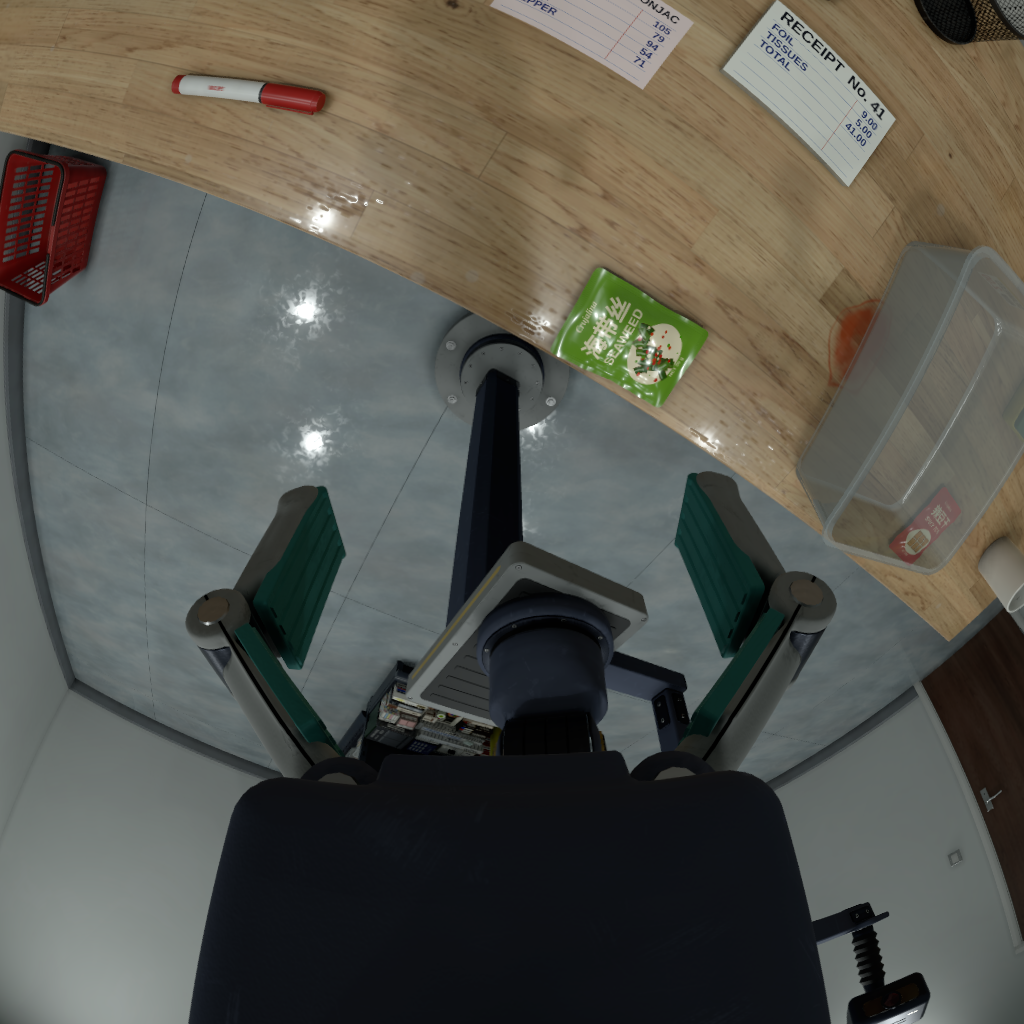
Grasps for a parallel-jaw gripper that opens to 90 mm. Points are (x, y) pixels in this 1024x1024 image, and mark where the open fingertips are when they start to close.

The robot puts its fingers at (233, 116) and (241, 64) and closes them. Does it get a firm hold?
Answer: Yes

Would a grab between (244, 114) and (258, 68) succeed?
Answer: Yes

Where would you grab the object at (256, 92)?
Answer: [[240, 113], [255, 69]]

